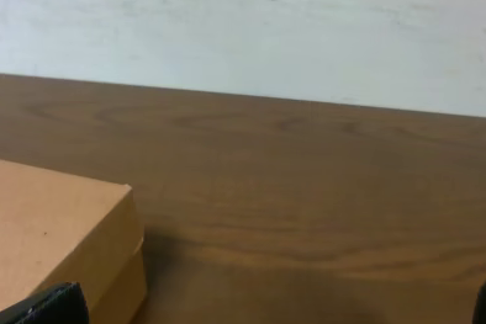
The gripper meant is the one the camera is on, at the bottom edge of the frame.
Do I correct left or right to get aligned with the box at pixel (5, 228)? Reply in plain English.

That's left.

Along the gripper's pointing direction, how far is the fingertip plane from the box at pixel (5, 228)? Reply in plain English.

96 millimeters along the approach axis.

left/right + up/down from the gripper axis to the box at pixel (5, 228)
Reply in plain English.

Move the gripper 138 millimeters to the left and 41 millimeters down.

